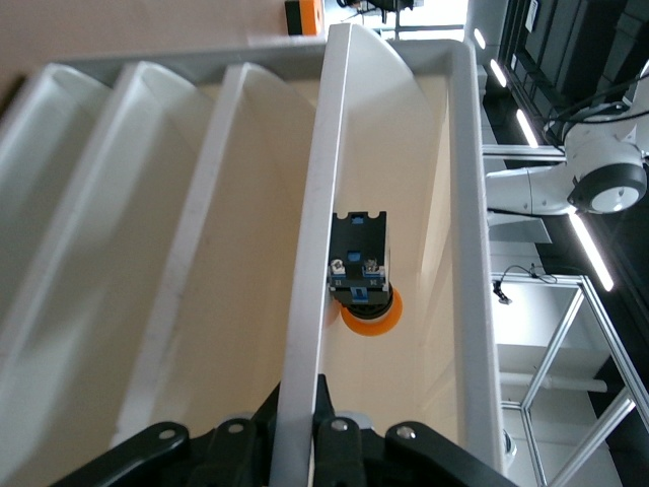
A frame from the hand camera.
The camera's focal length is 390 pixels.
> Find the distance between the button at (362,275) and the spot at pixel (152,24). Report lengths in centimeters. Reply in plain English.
The actual distance between the button at (362,275) and the spot at pixel (152,24) is close to 36.4 centimeters.
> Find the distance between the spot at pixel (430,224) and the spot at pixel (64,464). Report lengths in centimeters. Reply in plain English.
The actual distance between the spot at pixel (430,224) and the spot at pixel (64,464) is close to 26.8 centimeters.
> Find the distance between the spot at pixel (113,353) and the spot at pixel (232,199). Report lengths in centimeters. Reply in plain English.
The actual distance between the spot at pixel (113,353) and the spot at pixel (232,199) is close to 11.3 centimeters.
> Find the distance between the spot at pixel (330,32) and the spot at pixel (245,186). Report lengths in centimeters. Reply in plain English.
The actual distance between the spot at pixel (330,32) and the spot at pixel (245,186) is close to 9.5 centimeters.
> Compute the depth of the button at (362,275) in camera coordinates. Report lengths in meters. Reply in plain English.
The estimated depth of the button at (362,275) from the camera is 0.197 meters.
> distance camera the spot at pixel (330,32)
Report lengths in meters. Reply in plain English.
The spot at pixel (330,32) has a depth from the camera of 0.194 meters.
